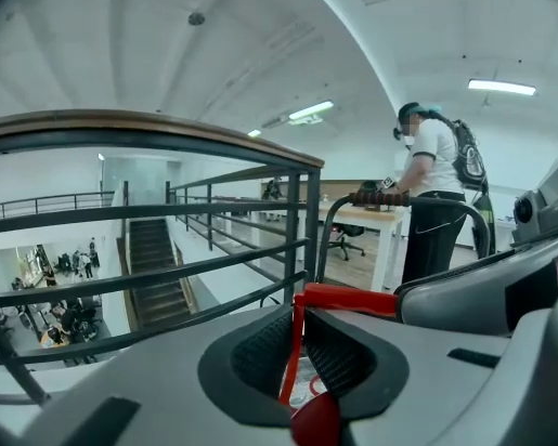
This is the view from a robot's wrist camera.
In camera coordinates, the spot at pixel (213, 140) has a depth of 0.43 metres.
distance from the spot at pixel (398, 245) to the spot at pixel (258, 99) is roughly 4.52 metres
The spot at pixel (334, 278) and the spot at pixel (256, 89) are 4.33 metres apart.
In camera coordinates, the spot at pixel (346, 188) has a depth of 4.35 metres.
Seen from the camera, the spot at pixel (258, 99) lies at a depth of 3.69 metres.
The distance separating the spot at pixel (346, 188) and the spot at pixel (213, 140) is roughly 4.50 metres.
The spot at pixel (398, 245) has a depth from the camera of 1.25 metres.
